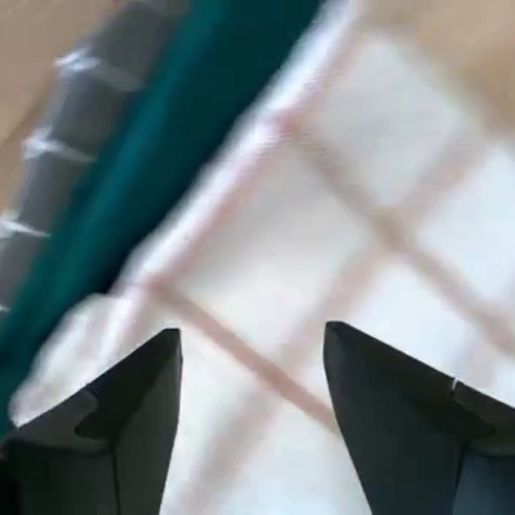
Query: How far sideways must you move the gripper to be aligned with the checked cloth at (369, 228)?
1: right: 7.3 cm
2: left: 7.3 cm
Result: 1
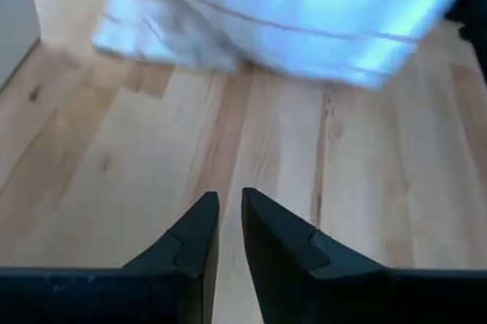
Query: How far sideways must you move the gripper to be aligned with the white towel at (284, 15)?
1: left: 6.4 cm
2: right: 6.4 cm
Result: 2
